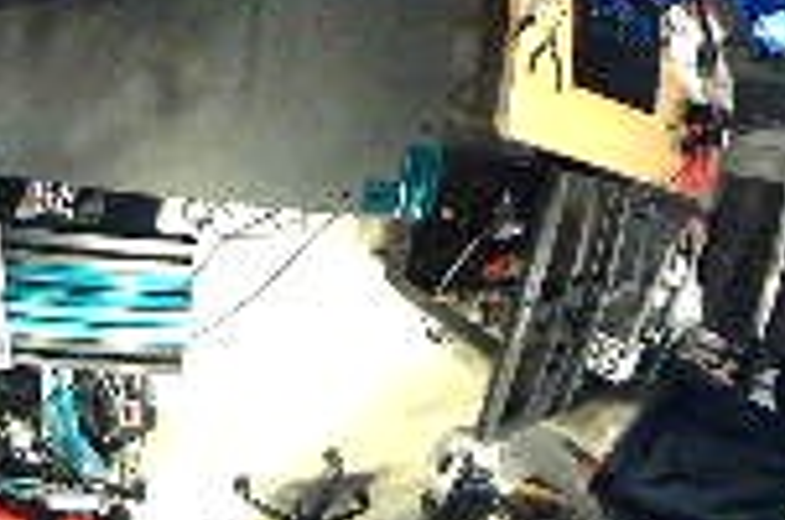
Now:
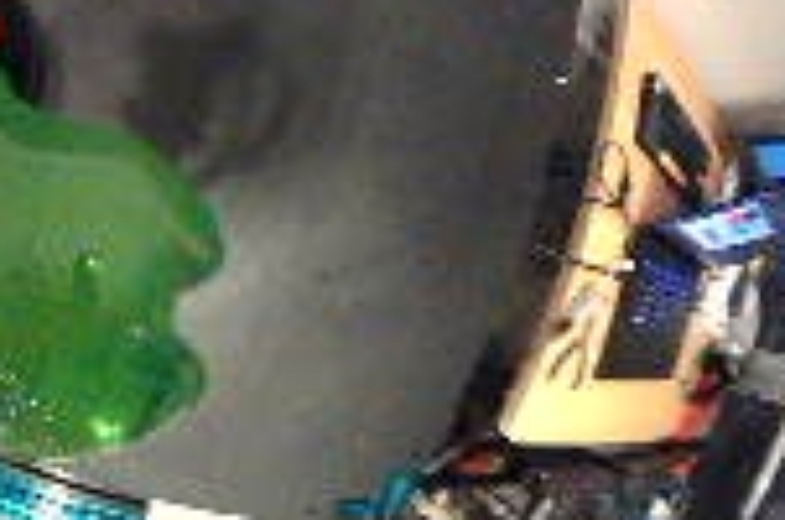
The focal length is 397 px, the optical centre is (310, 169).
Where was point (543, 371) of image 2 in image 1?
[522, 62]
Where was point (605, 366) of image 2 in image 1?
[582, 73]
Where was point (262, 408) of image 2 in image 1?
[279, 73]
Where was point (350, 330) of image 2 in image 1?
out of view
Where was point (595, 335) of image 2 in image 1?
[563, 41]
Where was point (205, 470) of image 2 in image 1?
[242, 146]
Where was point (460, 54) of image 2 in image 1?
out of view
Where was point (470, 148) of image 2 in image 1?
out of view
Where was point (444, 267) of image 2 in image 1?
out of view
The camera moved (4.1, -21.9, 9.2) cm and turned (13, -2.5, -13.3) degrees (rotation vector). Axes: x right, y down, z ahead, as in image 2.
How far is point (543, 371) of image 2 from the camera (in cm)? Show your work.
Same point in image 1: (522, 62)
Lens distortion: too large to triangulate
Depth by eye: about 43.4 cm
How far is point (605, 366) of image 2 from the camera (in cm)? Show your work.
Same point in image 1: (582, 73)
Lens distortion: too large to triangulate
Depth by eye: about 47.4 cm
